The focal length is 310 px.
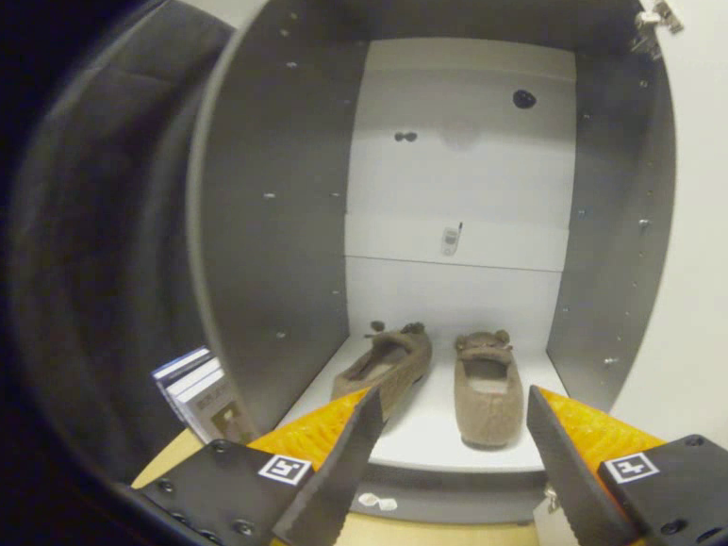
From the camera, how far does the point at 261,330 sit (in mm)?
293

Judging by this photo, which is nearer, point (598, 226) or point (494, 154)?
point (598, 226)

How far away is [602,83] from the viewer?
8.79 inches

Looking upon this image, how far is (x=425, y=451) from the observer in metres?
0.238

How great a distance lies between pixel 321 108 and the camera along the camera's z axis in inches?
13.05

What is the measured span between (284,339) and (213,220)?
0.171 m

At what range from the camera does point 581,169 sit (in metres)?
0.319

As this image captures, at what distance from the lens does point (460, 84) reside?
1.224 ft

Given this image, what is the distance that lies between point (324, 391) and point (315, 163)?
12.17 inches

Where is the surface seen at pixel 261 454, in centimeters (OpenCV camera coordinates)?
(-4.0, 6.6, 8.2)

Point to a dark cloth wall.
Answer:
(107, 203)

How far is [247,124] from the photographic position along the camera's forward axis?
226 millimetres

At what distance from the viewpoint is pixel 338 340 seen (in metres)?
0.473

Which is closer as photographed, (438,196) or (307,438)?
(307,438)

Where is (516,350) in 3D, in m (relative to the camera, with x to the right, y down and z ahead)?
(0.238, 0.147, 0.439)

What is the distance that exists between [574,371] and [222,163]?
1.445 feet

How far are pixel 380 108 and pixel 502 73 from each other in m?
0.201

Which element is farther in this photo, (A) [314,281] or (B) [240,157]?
(A) [314,281]

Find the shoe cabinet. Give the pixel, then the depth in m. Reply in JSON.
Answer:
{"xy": [278, 203], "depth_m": 0.301}
